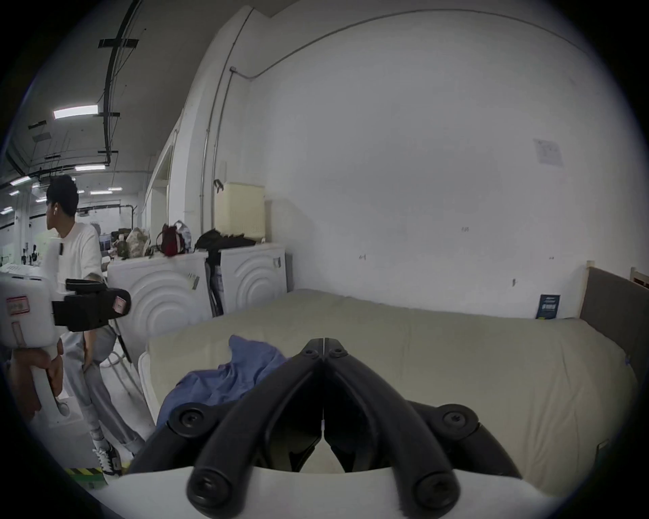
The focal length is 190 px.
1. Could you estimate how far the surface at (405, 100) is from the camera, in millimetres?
About 923 mm.
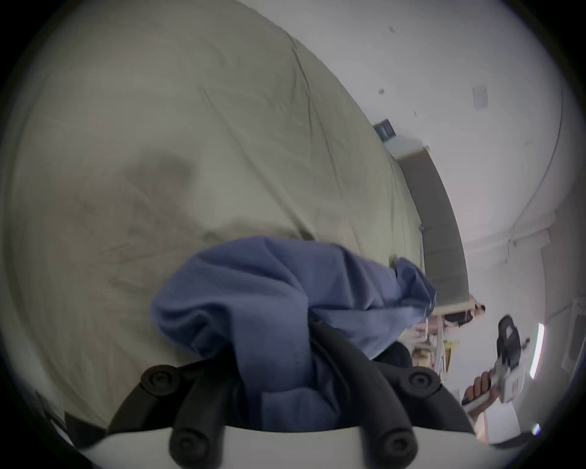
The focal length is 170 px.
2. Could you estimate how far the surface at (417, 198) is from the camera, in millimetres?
About 1021 mm.
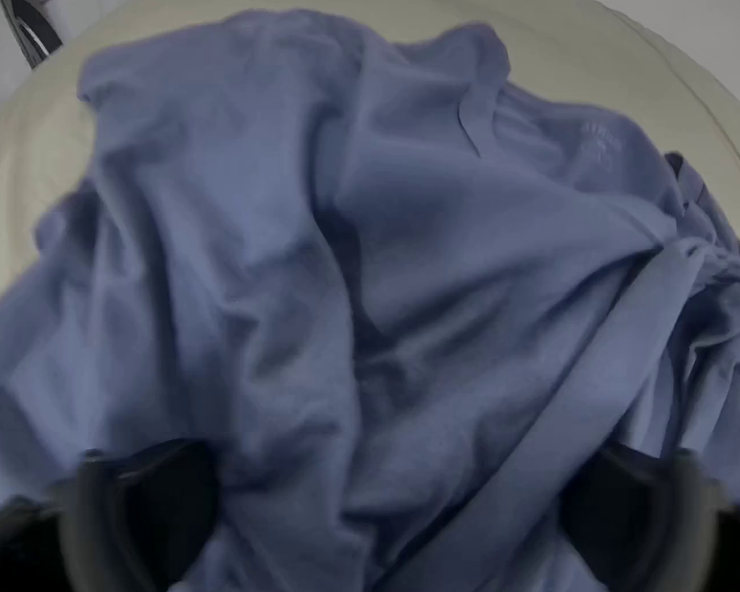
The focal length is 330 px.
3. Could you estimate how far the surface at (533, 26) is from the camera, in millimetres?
About 259 mm.
